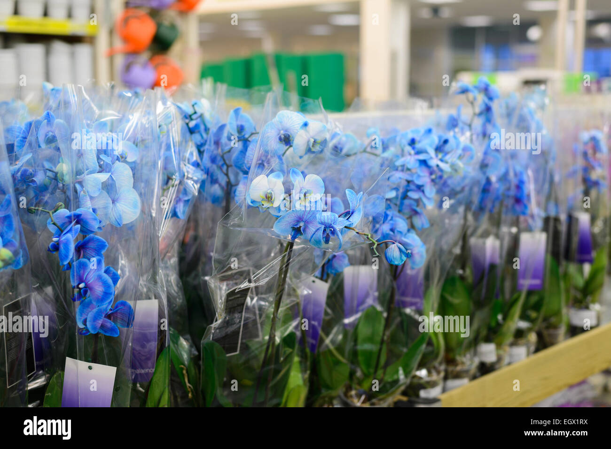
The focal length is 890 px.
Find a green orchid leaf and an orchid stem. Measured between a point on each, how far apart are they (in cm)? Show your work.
Green orchid leaf: at (370, 340), depth ≈ 154.1 cm
Orchid stem: at (272, 325), depth ≈ 138.4 cm
Offset in the image plane ≈ 16.8 cm
Depth offset = 154.1 - 138.4 = 15.7 cm
Straight-line distance = √(offset in the image plane² + depth offset²) = √(16.8² + 15.7²) = 23.0 cm
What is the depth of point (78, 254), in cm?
125.1
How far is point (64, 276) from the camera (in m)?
1.301
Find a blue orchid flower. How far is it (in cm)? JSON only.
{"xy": [104, 318], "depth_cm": 125.2}
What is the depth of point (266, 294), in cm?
139.2
